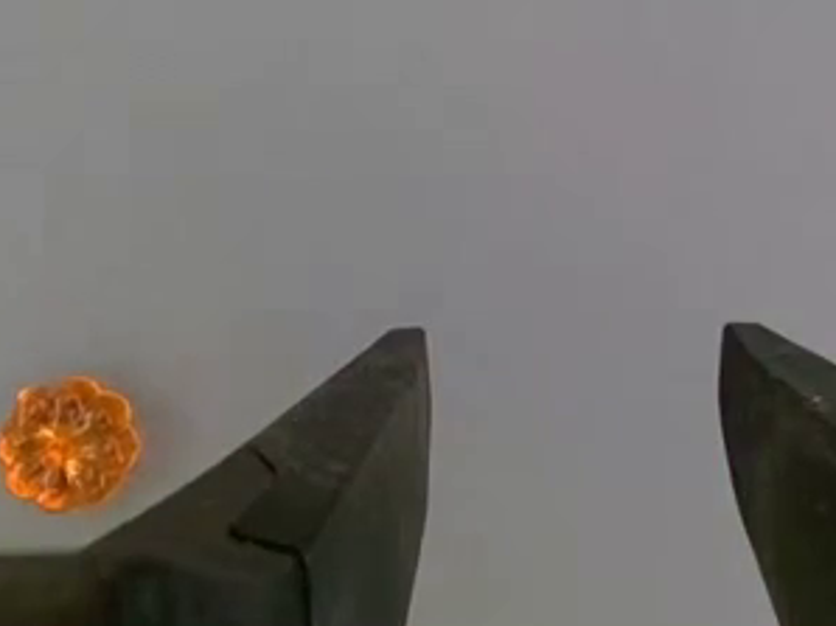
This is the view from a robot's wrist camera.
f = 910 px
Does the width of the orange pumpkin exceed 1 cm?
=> Yes.
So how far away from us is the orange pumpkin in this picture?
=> From the viewpoint of this photo, the orange pumpkin is 16.0 cm away.
